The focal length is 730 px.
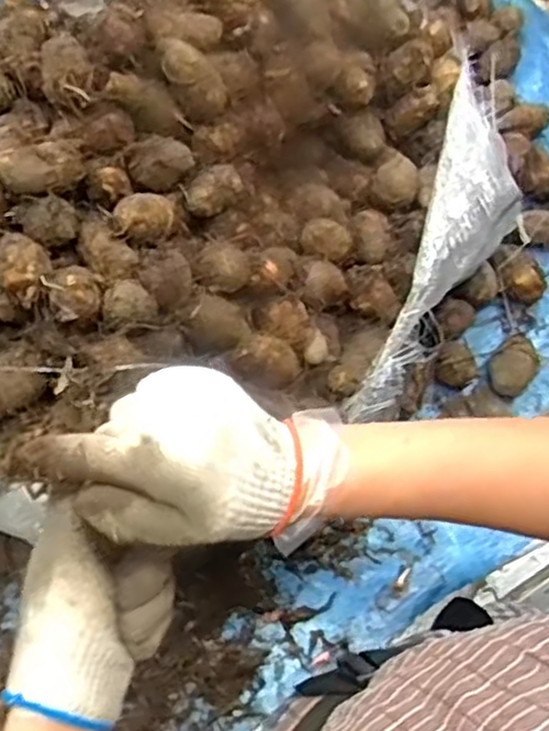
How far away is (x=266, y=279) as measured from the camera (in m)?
0.541

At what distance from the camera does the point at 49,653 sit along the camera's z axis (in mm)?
350

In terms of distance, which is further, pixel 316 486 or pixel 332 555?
pixel 332 555

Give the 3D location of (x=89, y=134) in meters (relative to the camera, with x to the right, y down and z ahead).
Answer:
(-0.134, -0.168, 0.525)

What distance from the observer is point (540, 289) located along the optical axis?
2.191 ft

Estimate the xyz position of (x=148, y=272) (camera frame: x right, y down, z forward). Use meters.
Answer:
(-0.088, -0.065, 0.505)

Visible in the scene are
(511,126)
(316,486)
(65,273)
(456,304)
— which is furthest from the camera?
(511,126)

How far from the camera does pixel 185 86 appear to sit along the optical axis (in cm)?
52.7

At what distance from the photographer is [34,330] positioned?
51.4 cm

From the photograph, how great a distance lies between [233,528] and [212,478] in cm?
3.6

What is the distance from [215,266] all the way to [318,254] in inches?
3.62

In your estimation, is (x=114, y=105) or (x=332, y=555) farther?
(x=332, y=555)

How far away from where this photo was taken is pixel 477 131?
58.7cm

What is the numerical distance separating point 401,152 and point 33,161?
313 millimetres

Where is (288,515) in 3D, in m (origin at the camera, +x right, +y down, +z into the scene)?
(0.007, 0.082, 0.397)

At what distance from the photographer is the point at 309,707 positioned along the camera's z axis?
416mm

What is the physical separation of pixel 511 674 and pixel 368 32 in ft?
1.666

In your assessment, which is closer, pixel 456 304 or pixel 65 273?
pixel 65 273

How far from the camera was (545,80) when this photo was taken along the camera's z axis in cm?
79.3

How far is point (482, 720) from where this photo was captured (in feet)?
0.920

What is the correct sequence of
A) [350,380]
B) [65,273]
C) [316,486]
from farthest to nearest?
[350,380], [65,273], [316,486]

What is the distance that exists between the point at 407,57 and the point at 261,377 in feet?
0.969

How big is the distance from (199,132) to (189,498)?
0.311 meters
